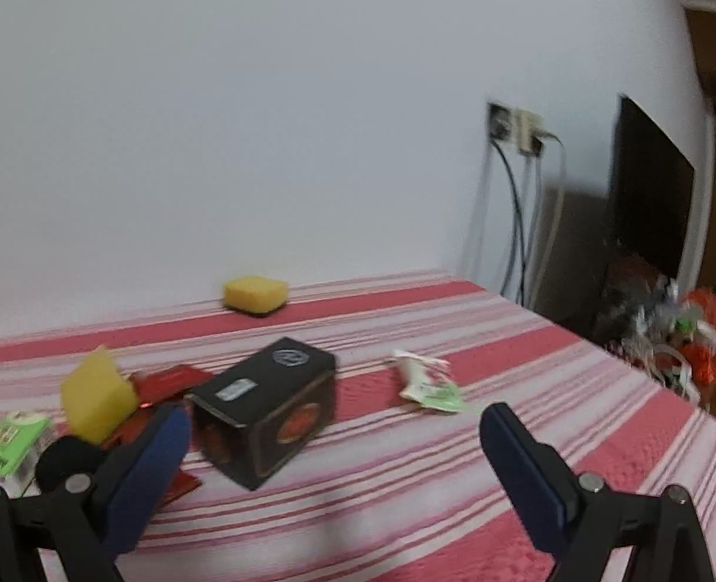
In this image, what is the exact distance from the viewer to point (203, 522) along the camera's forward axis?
0.151m

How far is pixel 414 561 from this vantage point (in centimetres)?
14.0

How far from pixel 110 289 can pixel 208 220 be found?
149mm

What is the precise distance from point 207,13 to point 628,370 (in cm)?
60.8

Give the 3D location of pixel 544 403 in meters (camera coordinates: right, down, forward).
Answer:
(0.155, 0.090, 0.259)

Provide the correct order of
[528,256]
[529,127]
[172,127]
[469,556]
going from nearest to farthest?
[469,556] < [172,127] < [529,127] < [528,256]

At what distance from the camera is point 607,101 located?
73.0 centimetres

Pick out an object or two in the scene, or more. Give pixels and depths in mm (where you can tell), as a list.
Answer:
- white wall (226, 108): 358 mm
- cables (520, 231)

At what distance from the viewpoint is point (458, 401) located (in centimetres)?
25.5

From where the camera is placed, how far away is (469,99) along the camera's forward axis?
1.691ft

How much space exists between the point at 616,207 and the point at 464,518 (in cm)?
62.1

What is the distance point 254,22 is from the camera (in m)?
0.330

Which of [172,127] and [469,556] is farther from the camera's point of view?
[172,127]

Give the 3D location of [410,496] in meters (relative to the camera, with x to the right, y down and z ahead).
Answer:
(0.032, 0.116, 0.181)

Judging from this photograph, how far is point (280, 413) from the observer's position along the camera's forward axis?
7.23 inches

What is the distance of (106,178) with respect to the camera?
31.5 cm

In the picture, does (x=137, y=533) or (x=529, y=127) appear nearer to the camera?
(x=137, y=533)

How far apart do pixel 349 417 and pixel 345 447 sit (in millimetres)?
31
